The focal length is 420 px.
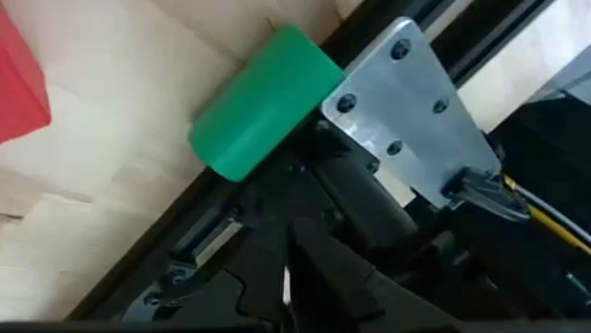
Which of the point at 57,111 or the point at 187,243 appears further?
the point at 187,243

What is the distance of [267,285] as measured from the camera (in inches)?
2.68

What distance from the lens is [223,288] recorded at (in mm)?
66

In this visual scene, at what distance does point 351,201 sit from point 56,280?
0.159 meters

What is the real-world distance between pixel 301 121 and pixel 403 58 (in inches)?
1.99

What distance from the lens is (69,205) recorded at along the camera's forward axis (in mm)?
176

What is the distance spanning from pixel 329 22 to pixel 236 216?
0.316ft

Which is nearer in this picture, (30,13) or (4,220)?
(30,13)

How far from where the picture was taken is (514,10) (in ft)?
0.686

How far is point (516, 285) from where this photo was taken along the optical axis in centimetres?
11.0

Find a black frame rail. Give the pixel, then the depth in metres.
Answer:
(498, 14), 0.212 metres

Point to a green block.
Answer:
[262,102]

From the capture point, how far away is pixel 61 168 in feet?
0.530

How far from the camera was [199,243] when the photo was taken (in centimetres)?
20.9

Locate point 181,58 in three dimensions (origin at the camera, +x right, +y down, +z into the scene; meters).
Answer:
(-0.044, -0.041, 0.157)

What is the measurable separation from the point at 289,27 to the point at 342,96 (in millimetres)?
35

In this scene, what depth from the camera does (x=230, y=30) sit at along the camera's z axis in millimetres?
160

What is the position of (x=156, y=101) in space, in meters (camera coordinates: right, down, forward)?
(-0.056, -0.026, 0.164)

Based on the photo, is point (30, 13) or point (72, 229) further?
point (72, 229)
